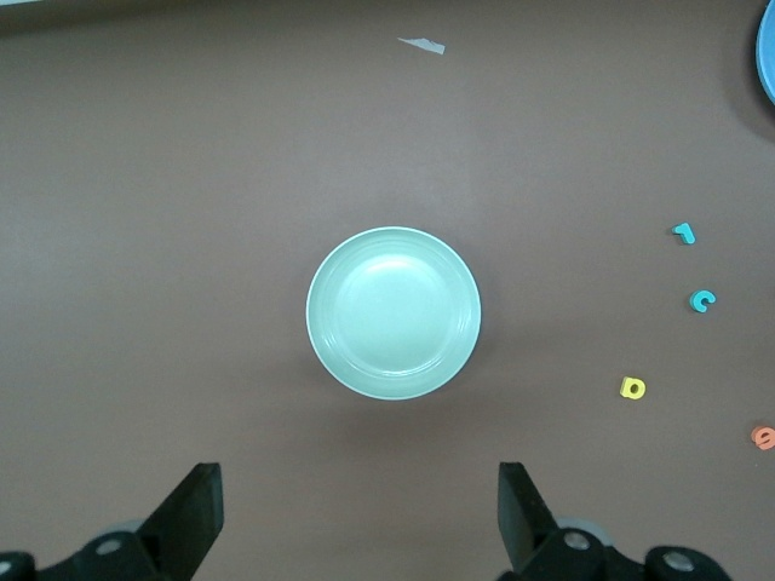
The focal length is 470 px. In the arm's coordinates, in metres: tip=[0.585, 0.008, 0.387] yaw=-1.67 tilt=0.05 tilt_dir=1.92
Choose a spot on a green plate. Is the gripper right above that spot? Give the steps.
Green plate: at (394, 308)
Where the gripper would land: (397, 313)
Offset right in the picture ~ -0.004 m
Offset up in the picture ~ 0.007 m
Picture right, in the arm's axes = (cos(yaw), sin(yaw)) = (cos(-1.67), sin(-1.67)) = (-0.099, -0.995)
Picture up, in the arm's axes = (-sin(yaw), cos(yaw)) = (0.995, -0.099)
Move = offset right * picture right + offset up * picture up = -0.004 * (-0.099, -0.995) + 0.007 * (0.995, -0.099) = (0.007, 0.003) m
New position = tip + move = (0.585, 0.008) + (0.007, 0.003) = (0.592, 0.011) m
Length of the move = sqrt(0.007**2 + 0.003**2) = 0.008 m
Lined up (within 0.02 m)? 0.008 < 0.02, so yes
